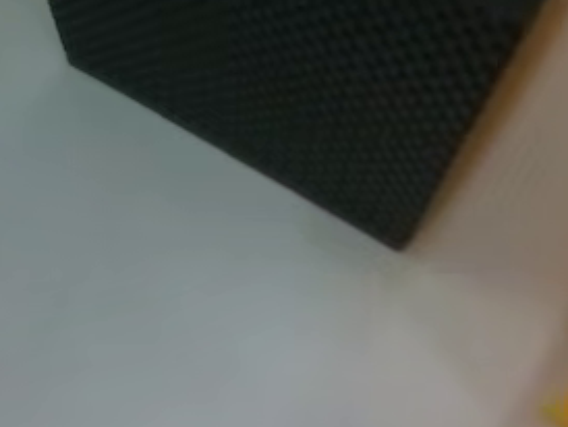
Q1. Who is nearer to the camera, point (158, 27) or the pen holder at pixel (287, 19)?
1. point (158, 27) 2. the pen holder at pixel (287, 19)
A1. 2

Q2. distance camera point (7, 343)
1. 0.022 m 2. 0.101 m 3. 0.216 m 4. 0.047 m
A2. 3

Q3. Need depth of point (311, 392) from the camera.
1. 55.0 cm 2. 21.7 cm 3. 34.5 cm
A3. 2

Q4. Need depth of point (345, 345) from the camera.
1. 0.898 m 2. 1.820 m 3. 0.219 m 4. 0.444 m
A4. 3

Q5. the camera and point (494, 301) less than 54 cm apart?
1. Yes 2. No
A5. 1

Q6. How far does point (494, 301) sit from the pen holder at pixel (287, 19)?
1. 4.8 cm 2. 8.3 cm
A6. 2

